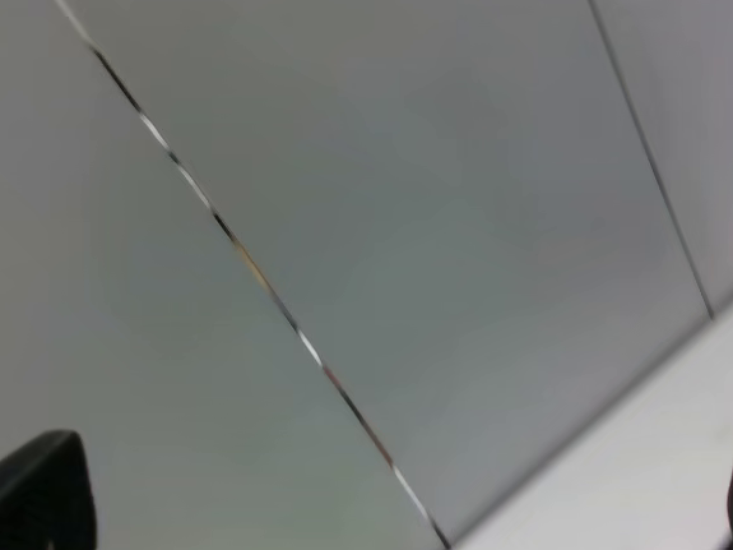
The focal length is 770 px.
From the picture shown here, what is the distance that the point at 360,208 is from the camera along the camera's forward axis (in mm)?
534

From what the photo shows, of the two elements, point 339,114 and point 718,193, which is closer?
point 339,114

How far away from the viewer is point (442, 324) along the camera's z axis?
598 mm

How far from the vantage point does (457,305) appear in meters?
0.600

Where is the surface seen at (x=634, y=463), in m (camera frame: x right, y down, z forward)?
(0.223, 0.157, 0.648)

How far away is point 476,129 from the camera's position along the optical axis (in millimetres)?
565

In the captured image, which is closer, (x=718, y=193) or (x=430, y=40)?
(x=430, y=40)

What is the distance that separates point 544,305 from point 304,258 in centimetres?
22.9

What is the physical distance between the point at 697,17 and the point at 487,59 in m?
0.214

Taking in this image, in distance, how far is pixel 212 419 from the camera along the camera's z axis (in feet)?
1.704

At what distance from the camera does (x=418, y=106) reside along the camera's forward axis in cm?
53.6

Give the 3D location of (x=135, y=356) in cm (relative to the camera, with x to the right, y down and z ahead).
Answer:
(-14.3, 5.1, 48.4)

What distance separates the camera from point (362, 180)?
530mm

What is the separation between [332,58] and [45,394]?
10.62 inches

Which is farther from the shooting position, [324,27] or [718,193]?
[718,193]

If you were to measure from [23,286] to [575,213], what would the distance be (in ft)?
1.364

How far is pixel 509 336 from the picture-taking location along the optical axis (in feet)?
2.083

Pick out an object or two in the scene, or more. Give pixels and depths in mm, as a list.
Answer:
- table (630, 488): 628 mm
- wall panels (451, 231): 578 mm
